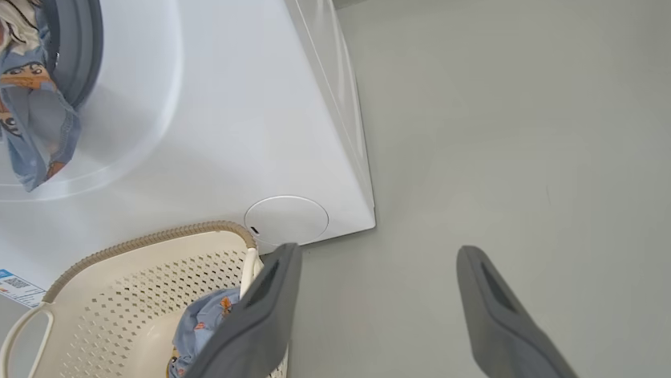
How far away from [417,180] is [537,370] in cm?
53.5

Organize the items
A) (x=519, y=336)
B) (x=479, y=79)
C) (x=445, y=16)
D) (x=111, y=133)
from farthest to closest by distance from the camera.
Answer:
(x=445, y=16)
(x=479, y=79)
(x=111, y=133)
(x=519, y=336)

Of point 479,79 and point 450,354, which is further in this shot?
point 479,79

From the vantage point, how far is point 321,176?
1.481ft

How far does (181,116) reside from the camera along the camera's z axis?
15.09 inches

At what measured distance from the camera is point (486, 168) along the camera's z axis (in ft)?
1.854

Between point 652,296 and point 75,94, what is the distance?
0.602 meters

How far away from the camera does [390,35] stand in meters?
0.874

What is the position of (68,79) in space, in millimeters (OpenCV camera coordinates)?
(-235, -96, 365)

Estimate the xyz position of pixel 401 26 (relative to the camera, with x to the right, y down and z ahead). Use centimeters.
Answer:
(14.6, -36.2, 88.6)

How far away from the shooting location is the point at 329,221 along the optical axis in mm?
517

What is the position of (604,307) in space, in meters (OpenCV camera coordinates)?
(0.286, 0.127, 0.403)

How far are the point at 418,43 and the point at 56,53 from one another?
0.651 m

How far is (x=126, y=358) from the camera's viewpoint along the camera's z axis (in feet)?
1.757

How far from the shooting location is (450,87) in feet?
2.311

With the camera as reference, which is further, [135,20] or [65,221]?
[65,221]

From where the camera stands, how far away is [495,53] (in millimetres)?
726

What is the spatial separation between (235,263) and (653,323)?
0.472 metres

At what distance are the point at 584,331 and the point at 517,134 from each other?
11.79 inches

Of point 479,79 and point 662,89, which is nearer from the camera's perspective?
point 662,89

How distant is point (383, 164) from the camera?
2.070 feet

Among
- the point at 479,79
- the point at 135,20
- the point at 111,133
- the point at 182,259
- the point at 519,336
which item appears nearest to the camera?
the point at 519,336

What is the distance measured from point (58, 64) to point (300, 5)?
8.35 inches
